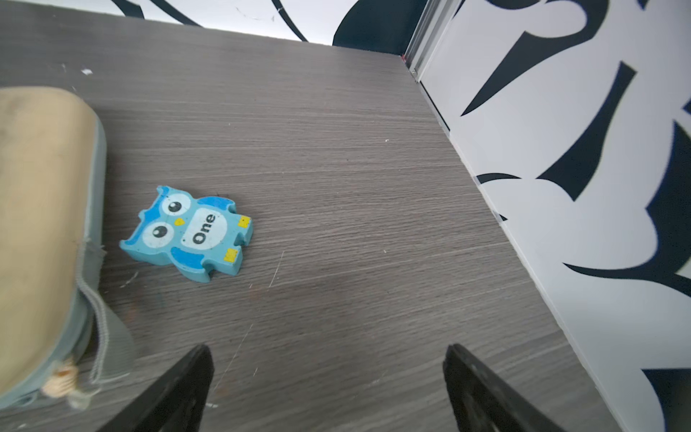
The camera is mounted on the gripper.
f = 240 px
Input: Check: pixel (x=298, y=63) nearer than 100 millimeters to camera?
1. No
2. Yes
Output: 1. No
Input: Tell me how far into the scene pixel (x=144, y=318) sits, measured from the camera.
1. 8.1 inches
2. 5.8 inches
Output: 2. 5.8 inches
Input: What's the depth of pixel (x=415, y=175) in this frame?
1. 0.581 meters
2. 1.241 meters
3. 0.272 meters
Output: 3. 0.272 meters
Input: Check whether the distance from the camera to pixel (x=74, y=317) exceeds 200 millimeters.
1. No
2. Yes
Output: 1. No
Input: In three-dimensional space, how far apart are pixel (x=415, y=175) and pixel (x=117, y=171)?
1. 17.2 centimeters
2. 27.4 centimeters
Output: 2. 27.4 centimeters
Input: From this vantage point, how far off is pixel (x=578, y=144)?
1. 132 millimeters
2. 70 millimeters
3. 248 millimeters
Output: 3. 248 millimeters
